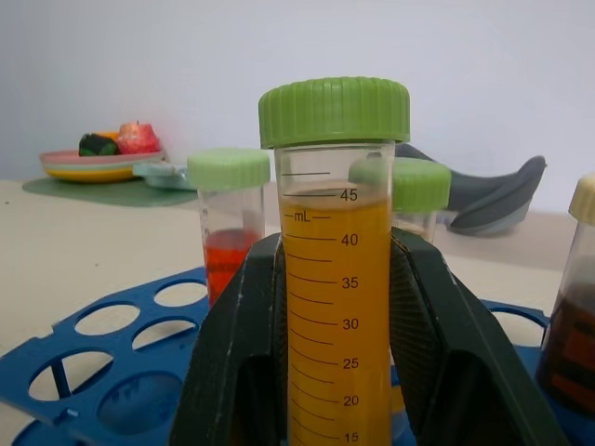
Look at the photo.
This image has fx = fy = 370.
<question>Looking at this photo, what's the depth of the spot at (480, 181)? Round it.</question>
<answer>approximately 0.43 m</answer>
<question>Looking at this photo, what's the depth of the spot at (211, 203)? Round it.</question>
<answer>approximately 0.15 m</answer>
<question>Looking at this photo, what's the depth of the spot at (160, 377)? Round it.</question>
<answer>approximately 0.14 m</answer>
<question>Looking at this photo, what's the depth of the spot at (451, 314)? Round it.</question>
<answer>approximately 0.06 m</answer>
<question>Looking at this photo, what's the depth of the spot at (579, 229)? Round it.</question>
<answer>approximately 0.11 m</answer>
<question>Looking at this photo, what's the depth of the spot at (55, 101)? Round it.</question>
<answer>approximately 0.78 m</answer>
